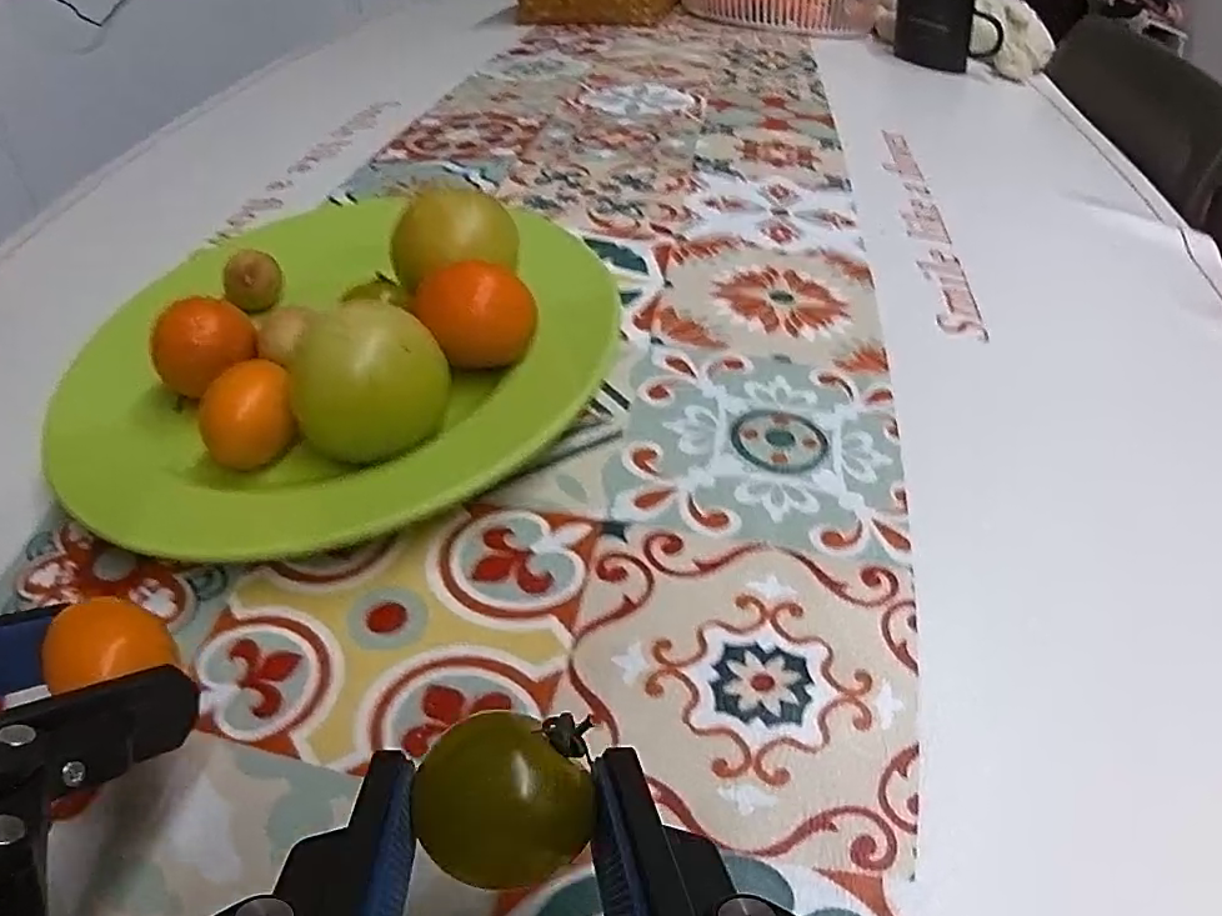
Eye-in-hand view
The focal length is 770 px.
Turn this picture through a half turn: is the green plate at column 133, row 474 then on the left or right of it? right
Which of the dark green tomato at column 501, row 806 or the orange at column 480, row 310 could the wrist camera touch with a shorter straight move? the dark green tomato
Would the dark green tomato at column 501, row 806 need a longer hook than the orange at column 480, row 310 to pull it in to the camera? no
